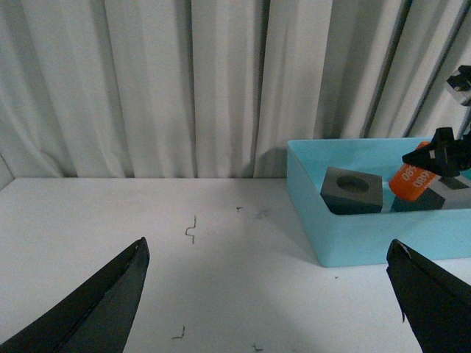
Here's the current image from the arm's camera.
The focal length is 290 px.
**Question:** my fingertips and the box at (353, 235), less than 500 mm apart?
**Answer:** Yes.

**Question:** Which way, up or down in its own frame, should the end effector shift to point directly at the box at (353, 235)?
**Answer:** Down.

